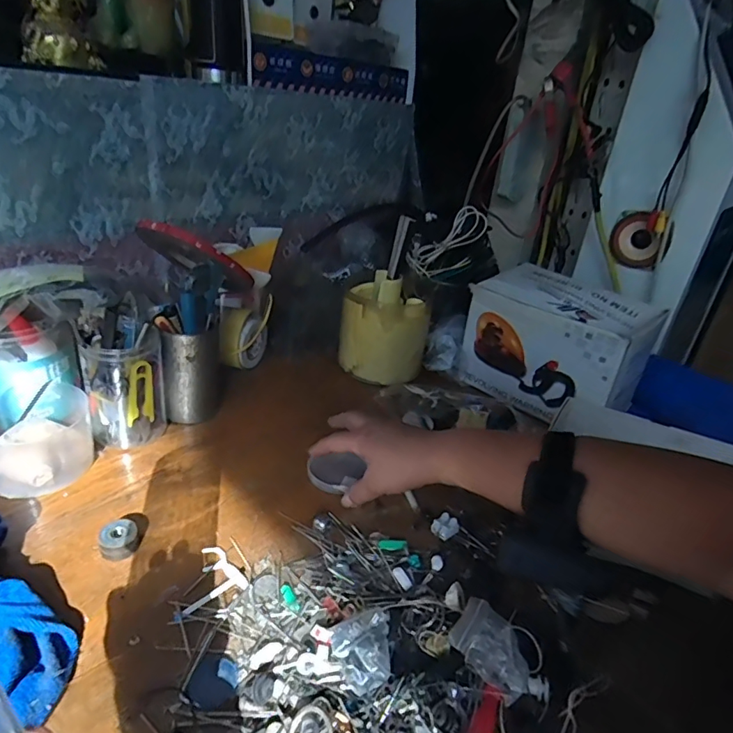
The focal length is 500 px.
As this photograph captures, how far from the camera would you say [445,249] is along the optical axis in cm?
68.9

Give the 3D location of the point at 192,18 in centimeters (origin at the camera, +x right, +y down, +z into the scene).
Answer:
(-21.1, -42.1, 60.2)

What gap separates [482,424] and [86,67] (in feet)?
1.938

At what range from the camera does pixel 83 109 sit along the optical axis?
1.724 ft

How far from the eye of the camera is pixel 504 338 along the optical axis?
2.088 feet

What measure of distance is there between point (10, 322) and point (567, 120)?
726mm

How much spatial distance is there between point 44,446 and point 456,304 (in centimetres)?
52.1

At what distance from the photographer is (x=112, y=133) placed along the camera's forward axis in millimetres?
551

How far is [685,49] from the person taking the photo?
0.608 m

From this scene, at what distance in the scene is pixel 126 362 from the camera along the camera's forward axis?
18.54 inches

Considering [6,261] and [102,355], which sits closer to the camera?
[102,355]

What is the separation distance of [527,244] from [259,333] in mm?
433

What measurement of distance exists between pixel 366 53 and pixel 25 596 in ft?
2.623

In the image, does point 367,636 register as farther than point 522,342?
No

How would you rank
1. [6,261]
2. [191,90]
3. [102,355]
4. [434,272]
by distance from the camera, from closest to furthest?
[102,355] < [6,261] < [191,90] < [434,272]

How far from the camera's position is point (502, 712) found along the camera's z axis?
1.024 feet

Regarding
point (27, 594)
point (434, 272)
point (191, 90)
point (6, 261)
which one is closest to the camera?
point (27, 594)

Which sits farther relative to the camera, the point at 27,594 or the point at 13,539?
the point at 13,539

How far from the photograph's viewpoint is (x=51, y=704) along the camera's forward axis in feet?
0.976

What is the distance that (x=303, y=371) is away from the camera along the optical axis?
0.684 meters

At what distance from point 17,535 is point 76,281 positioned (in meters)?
0.223

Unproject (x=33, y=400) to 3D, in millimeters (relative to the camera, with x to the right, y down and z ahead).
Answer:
(-333, 34, 498)

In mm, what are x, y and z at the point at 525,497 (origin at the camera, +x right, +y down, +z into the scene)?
(109, 90, 343)
